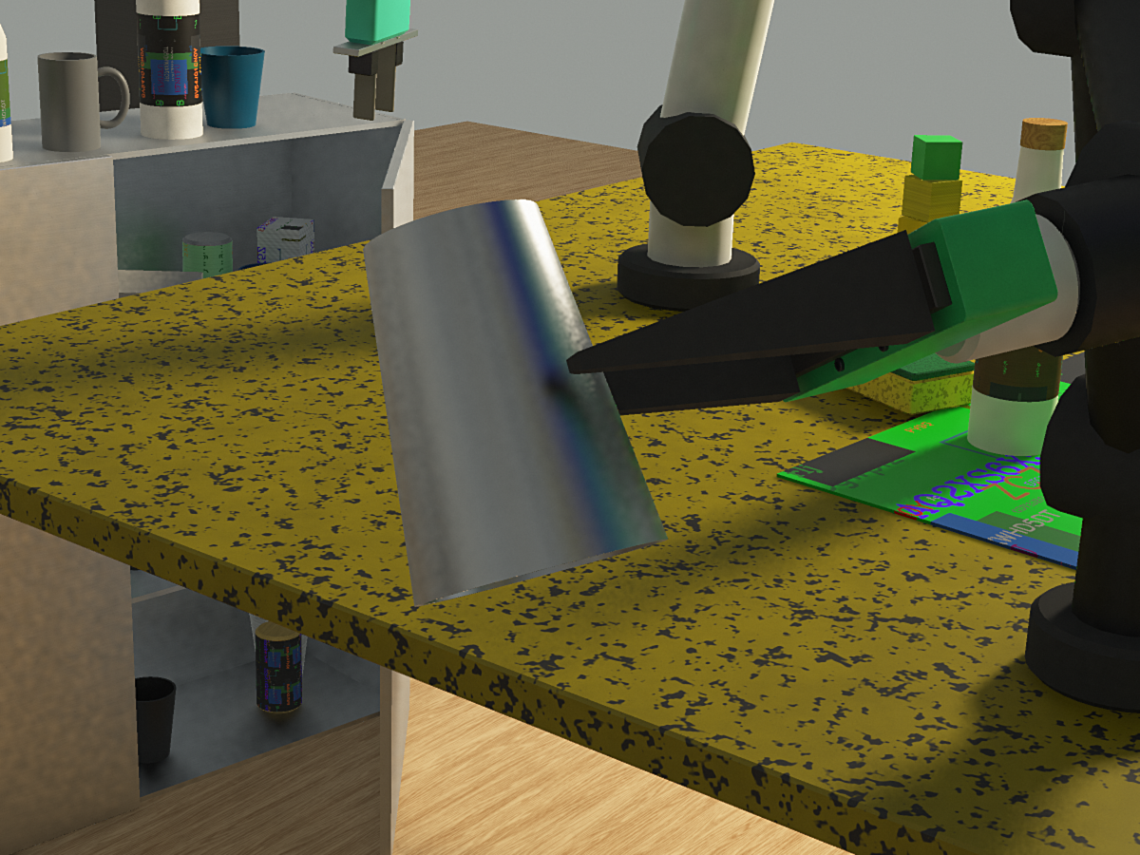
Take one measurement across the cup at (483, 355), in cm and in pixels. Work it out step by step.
Real size ≈ 11.6 cm
Endpoints: (445, 211), (542, 575)
Size in pixels = √((542 - 445)² + (575 - 211)²) = 377 px
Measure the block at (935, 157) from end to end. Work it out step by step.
Real size ≈ 4.3 cm
Endpoints: (912, 157), (960, 157)
Size in pixels = 960 - 912 = 48 px
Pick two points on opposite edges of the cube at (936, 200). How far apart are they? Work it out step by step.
Real size ≈ 5.1 cm
Endpoints: (902, 197), (959, 202)
Size in pixels = √((959 - 902)² + (202 - 197)²) = 57 px
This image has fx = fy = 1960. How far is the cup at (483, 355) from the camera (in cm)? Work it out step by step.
Depth = focal length × real size / size in pixels = 1960 × 11.6 / 377 = 60.3 cm
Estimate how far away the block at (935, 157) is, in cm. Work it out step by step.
Depth = focal length × real size / size in pixels = 1960 × 4.3 / 48 = 175.6 cm
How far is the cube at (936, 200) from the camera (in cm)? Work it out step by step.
Depth = focal length × real size / size in pixels = 1960 × 5.1 / 57 = 175.4 cm
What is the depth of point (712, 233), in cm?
173.2
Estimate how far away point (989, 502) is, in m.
1.29
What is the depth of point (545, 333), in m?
0.60
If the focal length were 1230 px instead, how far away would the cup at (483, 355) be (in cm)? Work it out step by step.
Depth = focal length × real size / size in pixels = 1230 × 11.6 / 377 = 37.8 cm
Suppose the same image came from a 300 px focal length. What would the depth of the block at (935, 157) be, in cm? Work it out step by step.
Depth = focal length × real size / size in pixels = 300 × 4.3 / 48 = 26.9 cm
